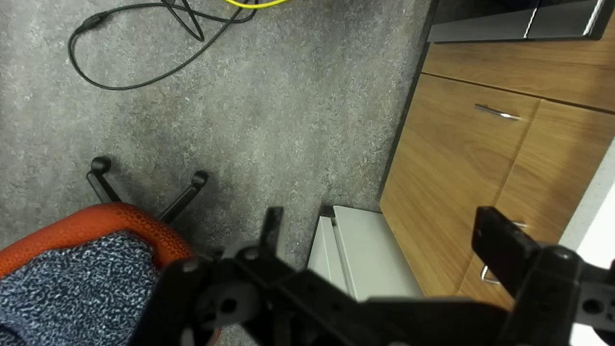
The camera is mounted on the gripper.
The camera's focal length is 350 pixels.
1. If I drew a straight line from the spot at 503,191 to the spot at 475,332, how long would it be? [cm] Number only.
56.4
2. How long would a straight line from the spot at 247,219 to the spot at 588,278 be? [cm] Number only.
130.5
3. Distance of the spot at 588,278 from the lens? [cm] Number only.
11.0
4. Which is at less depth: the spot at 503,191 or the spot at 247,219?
spot at 503,191
